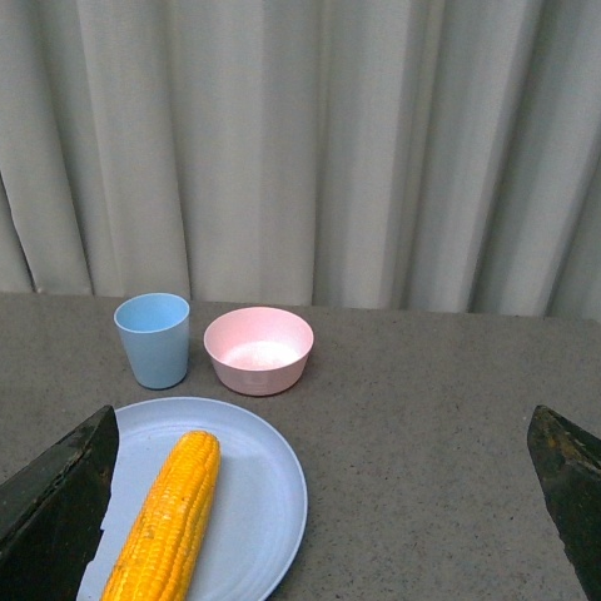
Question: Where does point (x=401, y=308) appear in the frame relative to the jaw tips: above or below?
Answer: Above.

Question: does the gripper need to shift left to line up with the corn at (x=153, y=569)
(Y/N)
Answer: Y.

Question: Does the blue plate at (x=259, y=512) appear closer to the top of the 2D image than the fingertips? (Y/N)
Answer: N.

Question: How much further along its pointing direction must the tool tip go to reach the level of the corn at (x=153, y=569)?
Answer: About 109 millimeters.

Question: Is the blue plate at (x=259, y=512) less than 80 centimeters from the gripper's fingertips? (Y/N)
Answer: Y.

